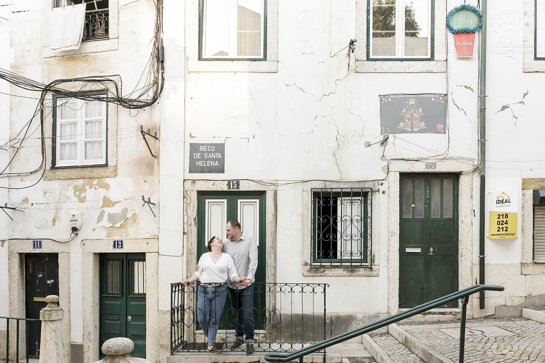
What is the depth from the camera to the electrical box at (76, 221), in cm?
791.0
